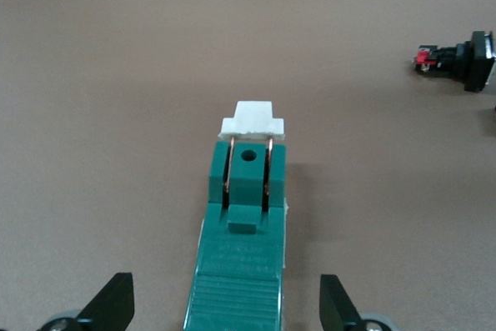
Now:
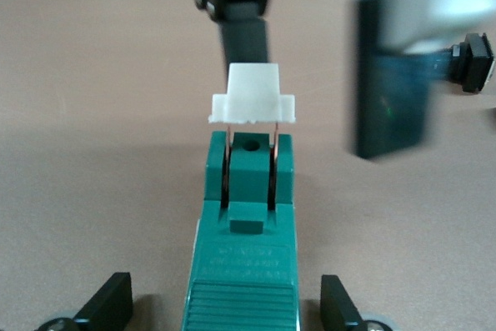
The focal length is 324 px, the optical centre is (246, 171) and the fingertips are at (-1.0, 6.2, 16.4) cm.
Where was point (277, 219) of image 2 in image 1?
[268, 221]
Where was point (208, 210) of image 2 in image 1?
[211, 212]
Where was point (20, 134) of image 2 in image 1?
[50, 132]
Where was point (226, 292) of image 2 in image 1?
[223, 282]
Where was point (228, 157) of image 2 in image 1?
[230, 166]
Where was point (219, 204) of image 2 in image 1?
[221, 206]
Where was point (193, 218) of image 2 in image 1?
[201, 214]
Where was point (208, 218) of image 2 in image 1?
[211, 219]
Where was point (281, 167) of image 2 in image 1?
[274, 175]
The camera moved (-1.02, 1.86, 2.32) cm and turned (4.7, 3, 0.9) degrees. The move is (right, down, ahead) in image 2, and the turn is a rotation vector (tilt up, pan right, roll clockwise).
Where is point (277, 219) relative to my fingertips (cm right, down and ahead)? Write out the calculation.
Same point in image 1: (268, 221)
Lens distortion: small
Without the rotation = (268, 221) rotated by (-4.7, -3, -0.9) degrees = (252, 248)
Disparity in y = 248 - 219 = 29 px
Pixels from centre = 248 - 171 = 77 px
Depth = (focal length · move down - pixels from centre · move ahead) / disparity = (324 · 1.86 - 77 · 2.32) / 29 = (602.64 - 178.64) / 29 = 424 / 29 = 14.6 cm
Right of the camera = (x - centre x) · depth / focal length = (277 - 246) · 14.6 / 324 = 1.4 cm
Down from the camera = (y - centre y) · depth / focal length = (219 - 171) · 14.6 / 324 = 2.2 cm
From the fingertips = (right, down, depth) - fingertips = (1.4, 2.2, 14.6) - (-1.0, 6.2, 16.4) = (2.4, -4.0, -1.8) cm
Would closing now pinch that exact spot? no
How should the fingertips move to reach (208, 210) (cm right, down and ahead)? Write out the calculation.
Same point in image 1: (211, 212)
Lens distortion: small
Without the rotation = (211, 212) rotated by (-4.7, -3, -0.9) degrees = (194, 240)
Disparity in y = 240 - 210 = 30 px
Pixels from centre = 240 - 171 = 69 px
Depth = (focal length · move down - pixels from centre · move ahead) / disparity = (324 · 1.86 - 69 · 2.32) / 30 = (602.64 - 160.08) / 30 = 442.56 / 30 = 14.8 cm
Right of the camera = (x - centre x) · depth / focal length = (208 - 246) · 14.8 / 324 = -1.7 cm
Down from the camera = (y - centre y) · depth / focal length = (210 - 171) · 14.8 / 324 = 1.8 cm
From the fingertips = (right, down, depth) - fingertips = (-1.7, 1.8, 14.8) - (-1.0, 6.2, 16.4) = (-0.7, -4.4, -1.6) cm
Would closing now pinch that exact spot? no
